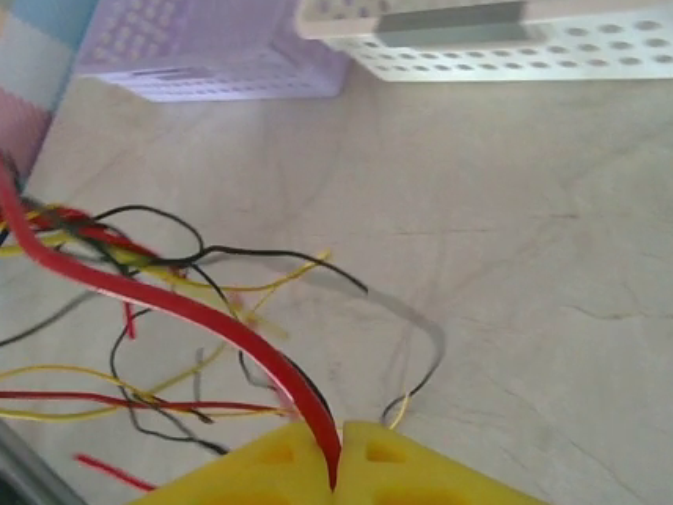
1. Estimate how far from the lens pixel (631,328) is.
Approximately 27.7 centimetres.
2. Estimate how far from the lens pixel (181,365) is.
Approximately 45.1 centimetres.
3. Estimate how far from the lens pixel (489,140) is.
Approximately 34.7 centimetres.
